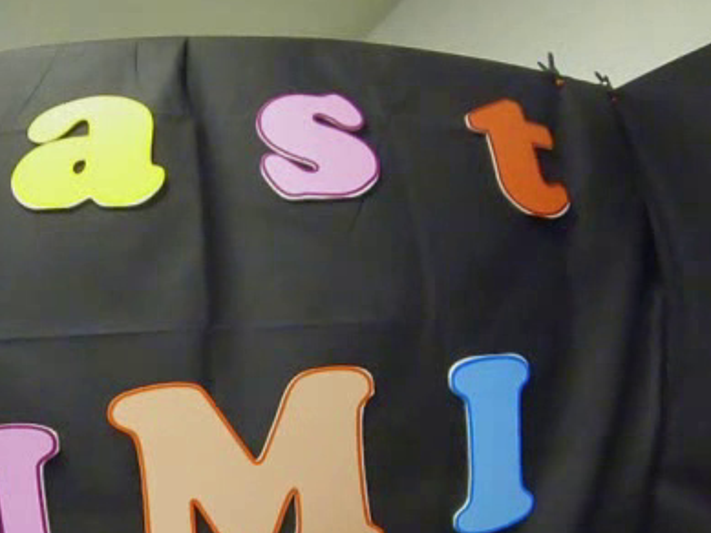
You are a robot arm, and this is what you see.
depth to the point at x=503, y=141 ... 970 mm
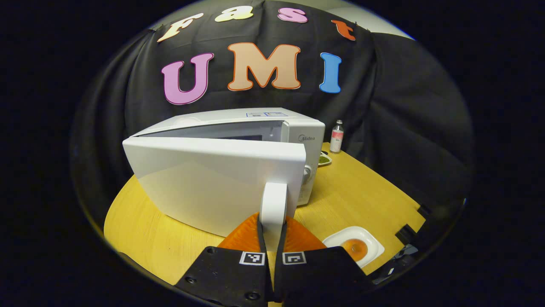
depth to the small bottle located at x=336, y=137 ... 589 mm
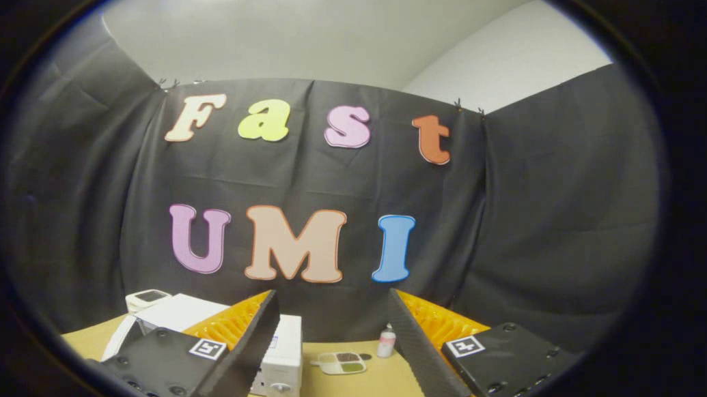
depth to the divided dish located at x=341, y=361 ... 574 mm
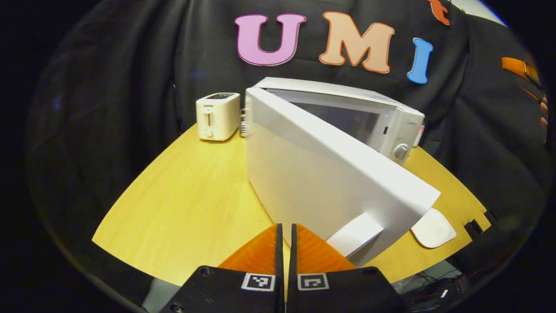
depth to the microwave located at x=378, y=112 ... 341 mm
